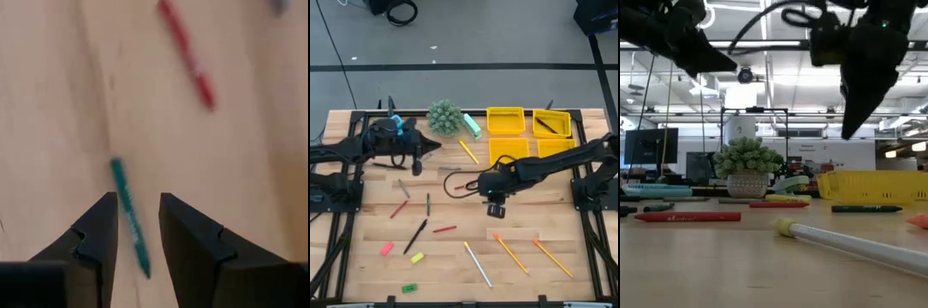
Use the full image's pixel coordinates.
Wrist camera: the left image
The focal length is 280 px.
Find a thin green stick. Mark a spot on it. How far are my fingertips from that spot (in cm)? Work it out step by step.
Where the fingertips would meet: at (143, 203), depth ≈ 10.9 cm
Thin green stick: at (127, 215), depth ≈ 19.5 cm
Ahead = object depth - fingertip depth = 19.5 - 10.9 = 8.6 cm
Right of the fingertips ≈ -0.2 cm
Down from the fingertips ≈ 2.3 cm
Distance = √(ahead² + right² + down²) = √(8.6² + (-0.2)² + 2.3²) = 8.9 cm
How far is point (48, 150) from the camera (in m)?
0.20
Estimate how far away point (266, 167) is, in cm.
19.7
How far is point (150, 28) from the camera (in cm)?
19.7
